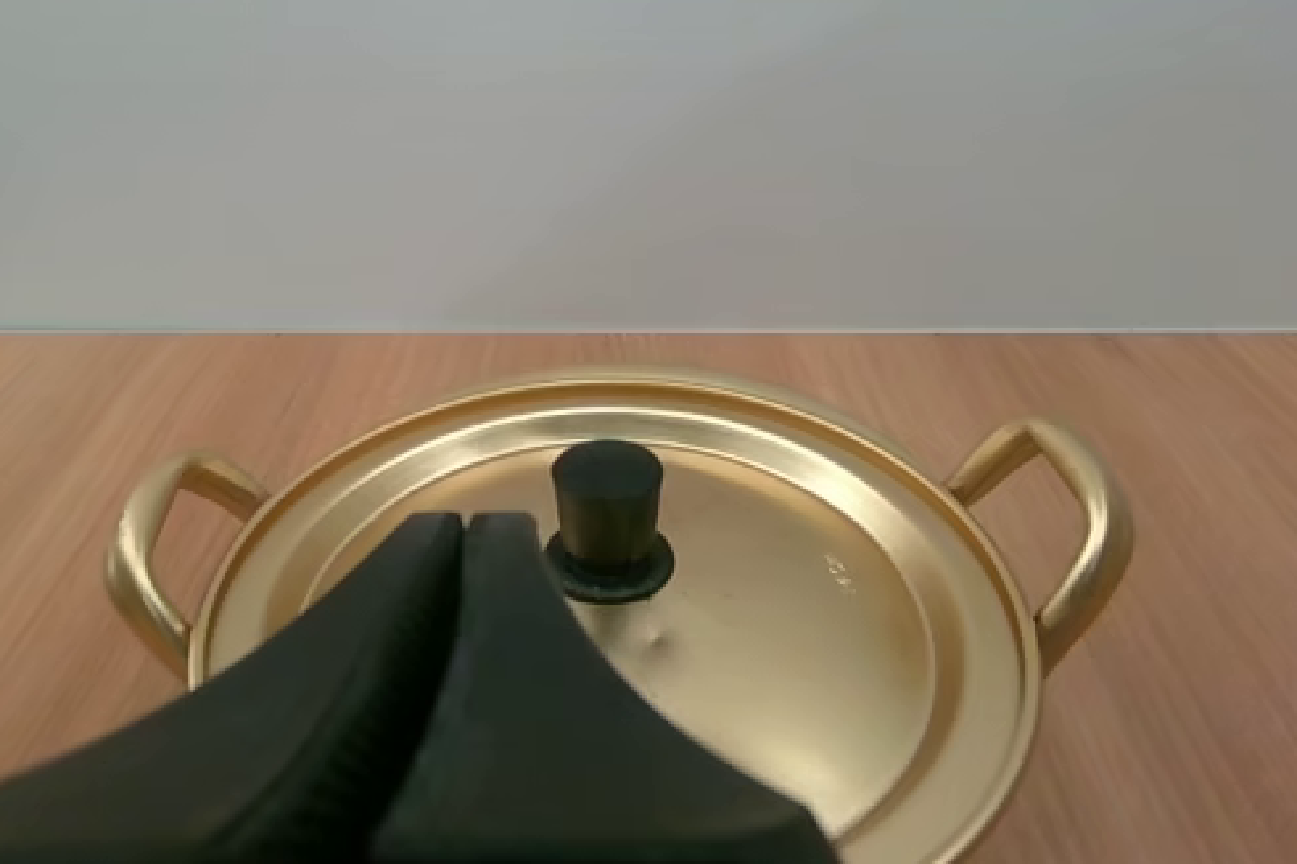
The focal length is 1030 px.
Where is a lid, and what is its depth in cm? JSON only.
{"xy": [836, 630], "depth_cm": 20.9}
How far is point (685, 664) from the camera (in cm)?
19.4
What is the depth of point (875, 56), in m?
0.385
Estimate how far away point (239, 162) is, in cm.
41.8
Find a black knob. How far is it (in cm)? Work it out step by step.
Location: (611, 556)
Edges: (610, 439), (610, 601)
Size in pixels = 601 - 439 = 162 px
Physical size: about 3.2 cm
Depth = focal length * physical size / size in pixels = 1030 * 3.2 / 162 = 20.3 cm
